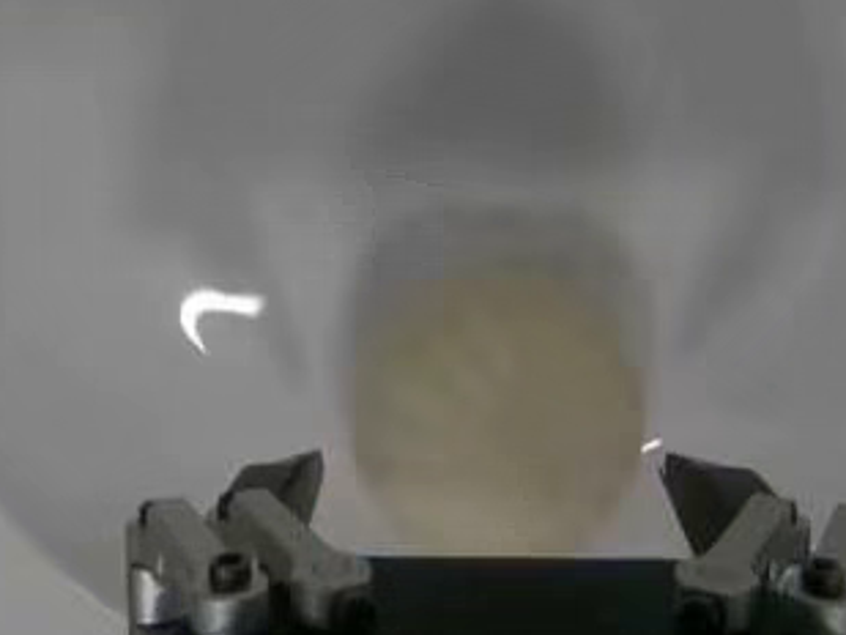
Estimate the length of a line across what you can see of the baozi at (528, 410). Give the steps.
True size ≈ 8.6 cm
Opposite edges: (354, 410), (642, 410)
Apparent size = 642 - 354 = 288 px
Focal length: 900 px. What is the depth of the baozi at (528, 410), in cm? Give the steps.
Distance = focal length × true size / apparent size = 900 × 8.6 / 288 = 26.9 cm
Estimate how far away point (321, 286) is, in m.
0.256
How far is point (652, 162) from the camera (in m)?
0.258
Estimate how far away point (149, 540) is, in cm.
16.7
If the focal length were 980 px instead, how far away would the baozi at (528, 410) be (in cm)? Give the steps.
Distance = focal length × true size / apparent size = 980 × 8.6 / 288 = 29.3 cm
